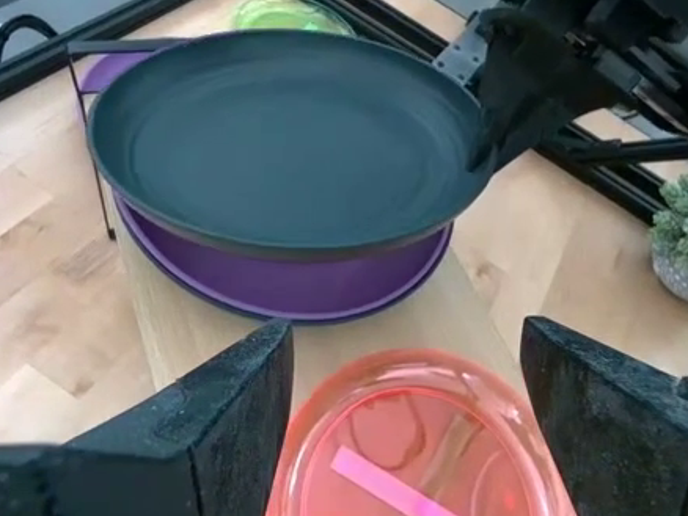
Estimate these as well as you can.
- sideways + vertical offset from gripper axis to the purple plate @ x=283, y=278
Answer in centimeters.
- left by 5.3 cm / down by 4.4 cm
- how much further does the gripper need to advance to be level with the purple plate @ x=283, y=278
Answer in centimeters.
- 14.8 cm
